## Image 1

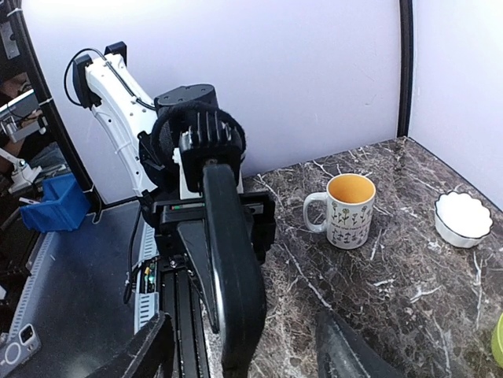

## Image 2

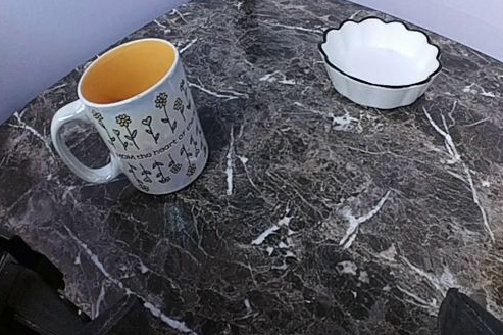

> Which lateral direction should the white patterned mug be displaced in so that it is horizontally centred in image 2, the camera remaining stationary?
Right
